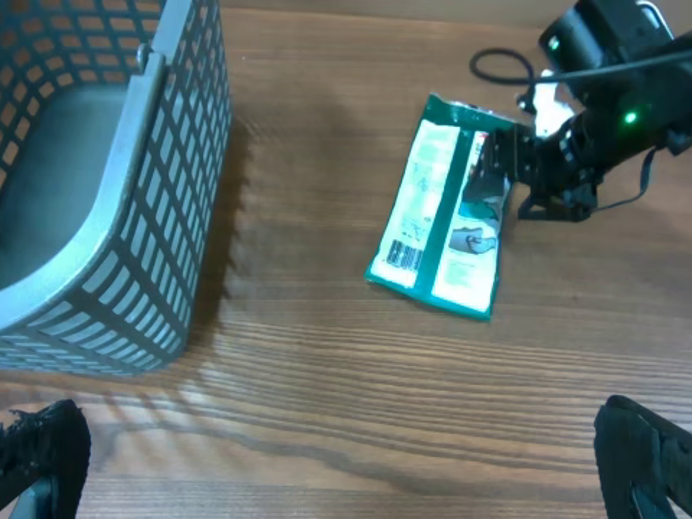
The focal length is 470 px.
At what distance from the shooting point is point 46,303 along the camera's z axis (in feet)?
0.640

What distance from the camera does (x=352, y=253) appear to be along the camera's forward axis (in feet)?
1.730

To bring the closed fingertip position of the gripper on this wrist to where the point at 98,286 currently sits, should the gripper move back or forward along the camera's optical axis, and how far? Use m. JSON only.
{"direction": "forward", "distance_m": 0.161}

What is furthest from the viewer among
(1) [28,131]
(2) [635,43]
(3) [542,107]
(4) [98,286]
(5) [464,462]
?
(1) [28,131]

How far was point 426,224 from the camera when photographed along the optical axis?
52.0 centimetres

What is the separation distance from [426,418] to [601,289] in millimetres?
248

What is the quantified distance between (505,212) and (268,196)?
28.3 centimetres

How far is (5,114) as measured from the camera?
542 mm

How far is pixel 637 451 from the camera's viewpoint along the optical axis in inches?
3.06

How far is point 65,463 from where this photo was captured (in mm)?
81

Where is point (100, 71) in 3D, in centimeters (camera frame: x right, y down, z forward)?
(-30.9, -23.7, 58.9)

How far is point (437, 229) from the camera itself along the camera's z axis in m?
0.517

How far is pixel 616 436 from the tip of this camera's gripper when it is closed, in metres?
0.050

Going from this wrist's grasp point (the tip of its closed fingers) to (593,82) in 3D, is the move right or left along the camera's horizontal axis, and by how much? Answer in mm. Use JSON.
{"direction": "right", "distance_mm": 191}

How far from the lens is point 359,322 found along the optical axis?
491 millimetres

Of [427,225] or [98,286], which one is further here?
[427,225]

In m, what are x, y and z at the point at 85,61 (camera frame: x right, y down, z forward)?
(-0.320, -0.244, 0.576)

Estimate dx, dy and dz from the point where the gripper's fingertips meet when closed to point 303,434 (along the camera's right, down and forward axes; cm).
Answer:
(-4.0, 13.1, 34.6)

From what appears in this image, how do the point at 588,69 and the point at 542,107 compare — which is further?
the point at 542,107

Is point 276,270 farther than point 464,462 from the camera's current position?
Yes

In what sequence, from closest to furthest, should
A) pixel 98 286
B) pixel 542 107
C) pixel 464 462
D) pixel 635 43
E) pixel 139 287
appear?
pixel 98 286, pixel 139 287, pixel 635 43, pixel 464 462, pixel 542 107

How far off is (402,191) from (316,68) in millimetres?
244

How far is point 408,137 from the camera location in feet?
1.980

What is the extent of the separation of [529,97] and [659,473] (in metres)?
0.477

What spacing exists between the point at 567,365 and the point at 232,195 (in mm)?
415

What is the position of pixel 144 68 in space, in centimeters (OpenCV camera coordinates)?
(-11.3, -10.7, 26.3)

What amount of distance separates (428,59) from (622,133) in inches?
14.91
